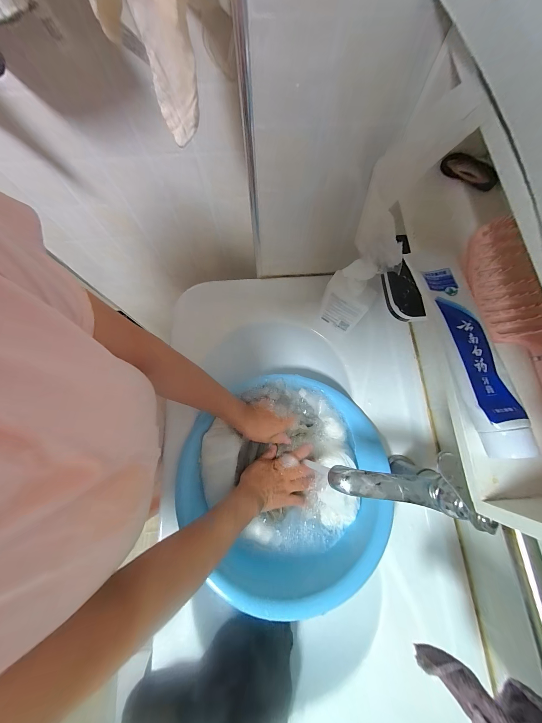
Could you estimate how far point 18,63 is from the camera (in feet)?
0.86

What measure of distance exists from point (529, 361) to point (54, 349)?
1.317 ft

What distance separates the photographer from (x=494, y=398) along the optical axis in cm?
20.5

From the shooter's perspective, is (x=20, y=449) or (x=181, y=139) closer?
(x=20, y=449)

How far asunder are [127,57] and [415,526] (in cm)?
74.0

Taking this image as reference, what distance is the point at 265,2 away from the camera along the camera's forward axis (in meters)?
0.18

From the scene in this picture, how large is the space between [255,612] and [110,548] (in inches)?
8.90

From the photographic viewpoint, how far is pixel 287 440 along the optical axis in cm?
49.1

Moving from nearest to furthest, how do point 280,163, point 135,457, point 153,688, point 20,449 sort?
point 20,449 → point 135,457 → point 280,163 → point 153,688

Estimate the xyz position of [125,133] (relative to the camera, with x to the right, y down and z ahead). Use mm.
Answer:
(-199, -312, 335)

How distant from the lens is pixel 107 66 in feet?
0.89

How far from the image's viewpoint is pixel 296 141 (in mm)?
279

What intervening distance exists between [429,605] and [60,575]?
1.697 ft

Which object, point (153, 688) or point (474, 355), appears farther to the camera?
point (153, 688)

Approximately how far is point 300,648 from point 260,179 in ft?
2.45

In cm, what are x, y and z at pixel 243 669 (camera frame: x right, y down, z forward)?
(-4.1, 45.2, 35.9)

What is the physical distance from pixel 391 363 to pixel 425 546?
0.31m

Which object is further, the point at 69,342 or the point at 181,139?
the point at 181,139

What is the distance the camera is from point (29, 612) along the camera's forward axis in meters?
0.15

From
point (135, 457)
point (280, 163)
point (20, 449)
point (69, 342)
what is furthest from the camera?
point (280, 163)

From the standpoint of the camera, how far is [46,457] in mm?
180

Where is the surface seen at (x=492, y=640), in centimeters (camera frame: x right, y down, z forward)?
(29.6, 37.3, 32.7)

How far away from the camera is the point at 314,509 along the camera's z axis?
0.44 m
